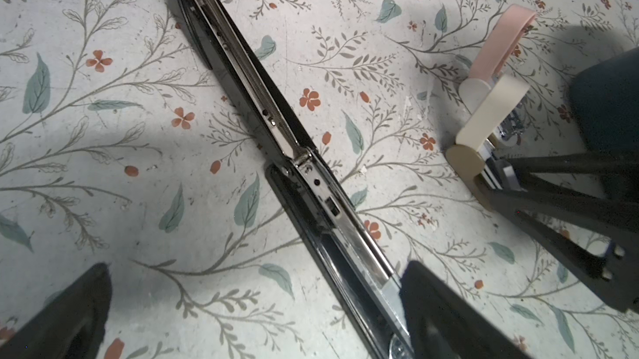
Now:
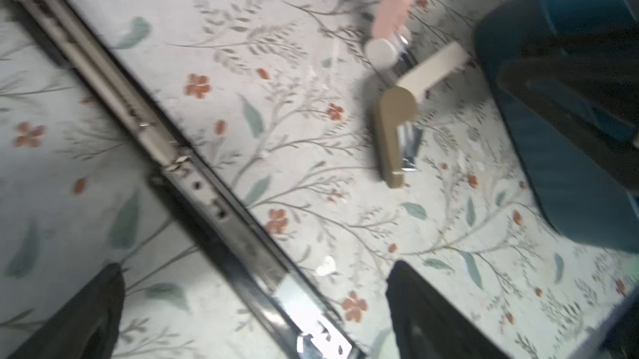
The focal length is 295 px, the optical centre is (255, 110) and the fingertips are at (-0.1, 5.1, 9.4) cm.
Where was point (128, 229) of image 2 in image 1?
[249, 211]
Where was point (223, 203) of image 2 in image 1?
[338, 202]
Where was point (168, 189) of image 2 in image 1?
[287, 181]
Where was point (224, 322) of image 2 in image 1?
[321, 314]
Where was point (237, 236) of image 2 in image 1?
[347, 234]
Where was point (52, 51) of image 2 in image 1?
[210, 55]
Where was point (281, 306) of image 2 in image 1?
[381, 309]
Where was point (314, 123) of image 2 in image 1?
[408, 149]
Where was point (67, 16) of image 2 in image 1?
[227, 29]
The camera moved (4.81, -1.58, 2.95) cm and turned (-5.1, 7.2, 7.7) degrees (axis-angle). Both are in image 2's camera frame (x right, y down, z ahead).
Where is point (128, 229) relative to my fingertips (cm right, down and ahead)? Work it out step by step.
Same point in image 1: (249, 211)
Lens distortion: small
With the camera's turn undone = (249, 211) rotated by (5.1, -7.2, -7.7) degrees = (224, 186)
Shift in x = 224 - 128 = 96 px
Pixels from centre = 224 - 255 = -31 px
Depth = (focal length * move right - pixels from centre * move ahead) / shift = (295 * 4.81 - (-31) * 2.95) / 96 = (1418.95 - (-91.45)) / 96 = 1510.4 / 96 = 15.7 cm
Right of the camera ~ -6.8 cm
Down from the camera ~ 5.9 cm
Offset = (right, down, depth) - fingertips = (-6.8, 5.9, 15.7) - (-0.1, 5.1, 9.4) = (-6.7, 0.8, 6.3) cm
Would closing now pinch that exact spot? no
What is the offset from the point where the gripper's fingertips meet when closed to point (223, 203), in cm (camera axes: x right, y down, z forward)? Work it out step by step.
Same point in image 1: (338, 202)
Lens distortion: small
With the camera's turn undone = (338, 202) rotated by (5.1, -7.2, -7.7) degrees = (307, 163)
Shift in x = 307 - 223 = 84 px
Pixels from centre = 307 - 255 = 52 px
Depth = (focal length * move right - pixels from centre * move ahead) / shift = (295 * 4.81 - 52 * 2.95) / 84 = (1418.95 - 153.4) / 84 = 1265.55 / 84 = 15.1 cm
Right of the camera ~ -1.6 cm
Down from the camera ~ 4.4 cm
Offset = (right, down, depth) - fingertips = (-1.6, 4.4, 15.1) - (-0.1, 5.1, 9.4) = (-1.5, -0.7, 5.7) cm
Would closing now pinch that exact spot? no
